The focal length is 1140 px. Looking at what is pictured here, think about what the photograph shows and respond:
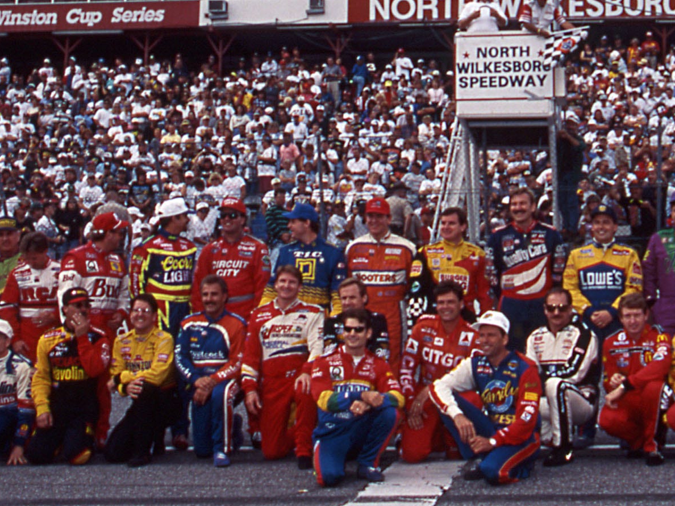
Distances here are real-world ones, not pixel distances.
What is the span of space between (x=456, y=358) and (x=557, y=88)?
4.91 metres

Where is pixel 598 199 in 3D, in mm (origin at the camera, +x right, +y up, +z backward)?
(3084, 628, -13296)

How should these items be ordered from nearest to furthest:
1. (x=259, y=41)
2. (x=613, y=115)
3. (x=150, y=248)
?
(x=150, y=248) < (x=613, y=115) < (x=259, y=41)

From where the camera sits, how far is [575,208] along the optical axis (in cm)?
1455

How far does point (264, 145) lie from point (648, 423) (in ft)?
51.0

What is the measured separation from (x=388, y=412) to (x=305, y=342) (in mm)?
1177

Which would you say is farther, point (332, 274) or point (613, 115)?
point (613, 115)

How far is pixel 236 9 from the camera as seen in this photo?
1401 inches

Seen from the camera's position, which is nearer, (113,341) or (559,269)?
(113,341)

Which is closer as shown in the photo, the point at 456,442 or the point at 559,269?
the point at 456,442

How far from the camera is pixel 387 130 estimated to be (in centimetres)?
2353

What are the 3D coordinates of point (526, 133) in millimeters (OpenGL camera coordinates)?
(2143, 1350, -12763)

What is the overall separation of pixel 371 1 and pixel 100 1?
874 centimetres

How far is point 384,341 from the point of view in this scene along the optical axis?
8.27 metres

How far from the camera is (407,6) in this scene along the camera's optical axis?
34009 millimetres

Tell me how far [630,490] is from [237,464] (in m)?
2.87

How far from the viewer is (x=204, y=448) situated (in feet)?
28.0

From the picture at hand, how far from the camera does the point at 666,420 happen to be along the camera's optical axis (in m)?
7.65

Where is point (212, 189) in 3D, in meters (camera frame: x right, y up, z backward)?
(-1.88, 0.98, -17.87)

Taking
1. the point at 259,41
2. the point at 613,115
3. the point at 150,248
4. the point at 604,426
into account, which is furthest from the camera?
the point at 259,41

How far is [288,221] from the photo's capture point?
10.5 m

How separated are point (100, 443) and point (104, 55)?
31039 millimetres

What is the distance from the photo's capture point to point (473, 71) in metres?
12.2
